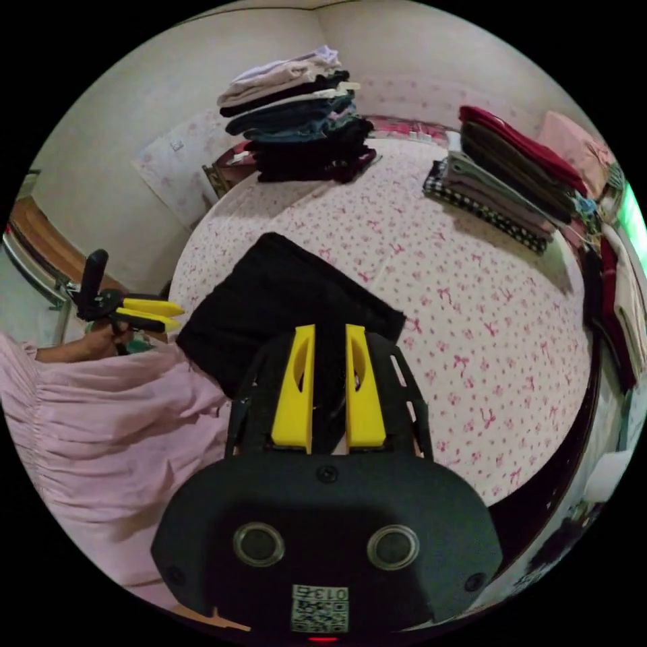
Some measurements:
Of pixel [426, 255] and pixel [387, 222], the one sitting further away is pixel [387, 222].
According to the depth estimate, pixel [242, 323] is 39.4 centimetres from the camera.
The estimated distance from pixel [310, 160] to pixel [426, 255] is 55.9 centimetres.
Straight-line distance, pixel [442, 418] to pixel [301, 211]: 65.4 centimetres.
